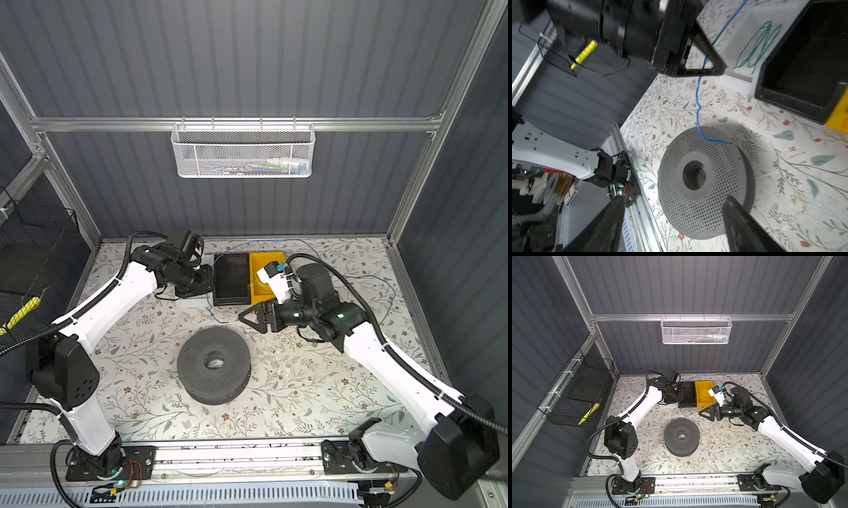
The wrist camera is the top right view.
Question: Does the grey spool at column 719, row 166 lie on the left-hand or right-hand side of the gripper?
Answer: right

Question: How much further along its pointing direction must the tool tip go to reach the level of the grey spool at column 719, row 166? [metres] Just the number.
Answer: 0.138

